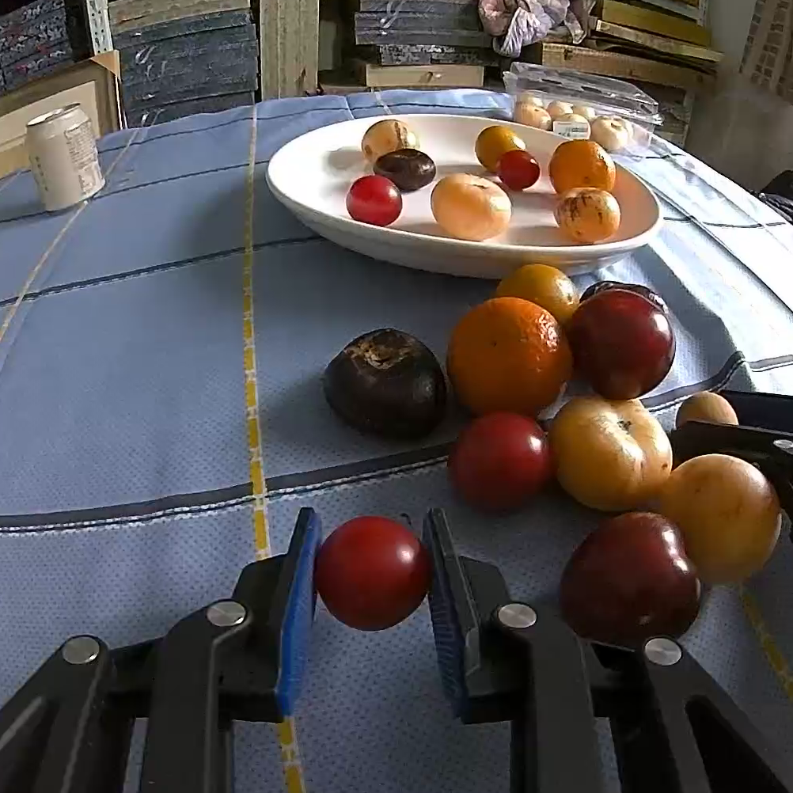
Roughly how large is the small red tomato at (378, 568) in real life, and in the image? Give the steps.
Physical size: about 2.6 cm
Opposite edges: (325, 605), (418, 541)
Size in pixels = sqrt((418 - 325)^2 + (605 - 541)^2) = 113 px
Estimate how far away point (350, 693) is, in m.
0.116
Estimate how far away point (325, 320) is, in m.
0.225
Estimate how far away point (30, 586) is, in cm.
13.1
